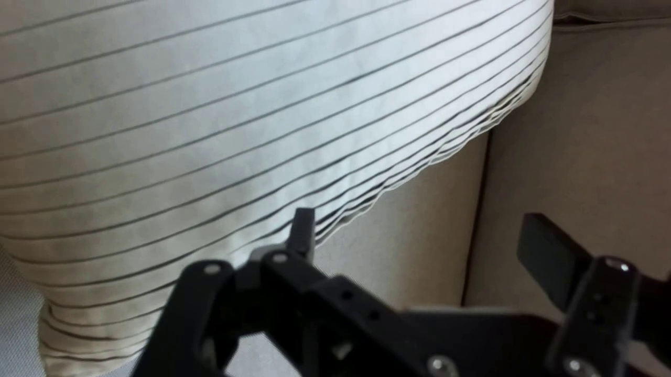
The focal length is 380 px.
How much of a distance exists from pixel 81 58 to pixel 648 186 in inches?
15.51

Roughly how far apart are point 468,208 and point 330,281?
39.5 centimetres

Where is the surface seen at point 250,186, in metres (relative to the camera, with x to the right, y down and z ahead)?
(-0.041, -0.001, 0.180)

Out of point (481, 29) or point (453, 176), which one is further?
point (453, 176)

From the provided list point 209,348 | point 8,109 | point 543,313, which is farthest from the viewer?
point 543,313

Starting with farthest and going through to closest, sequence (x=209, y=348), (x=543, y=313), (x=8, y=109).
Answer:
(x=543, y=313), (x=8, y=109), (x=209, y=348)

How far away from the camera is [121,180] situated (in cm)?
15.2

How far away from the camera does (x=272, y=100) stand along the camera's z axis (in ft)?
0.569

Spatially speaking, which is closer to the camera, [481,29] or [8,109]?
[8,109]

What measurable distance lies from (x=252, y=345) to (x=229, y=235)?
21.4cm

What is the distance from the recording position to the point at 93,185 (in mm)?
149

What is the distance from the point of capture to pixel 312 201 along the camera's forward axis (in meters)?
0.207

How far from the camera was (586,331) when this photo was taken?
79mm

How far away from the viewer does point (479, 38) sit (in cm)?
24.1

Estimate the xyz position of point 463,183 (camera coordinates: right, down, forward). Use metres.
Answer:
(0.144, -0.005, 0.443)

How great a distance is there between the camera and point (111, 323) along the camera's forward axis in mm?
180

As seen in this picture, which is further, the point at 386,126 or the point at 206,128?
the point at 386,126

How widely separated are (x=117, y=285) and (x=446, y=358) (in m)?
0.155

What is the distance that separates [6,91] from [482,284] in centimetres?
45.0

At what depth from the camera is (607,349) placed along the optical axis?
2.89 inches

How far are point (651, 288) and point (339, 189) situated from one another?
14.0cm

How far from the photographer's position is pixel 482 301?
0.450 meters

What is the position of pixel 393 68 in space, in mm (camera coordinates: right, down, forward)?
(30, -64, 206)
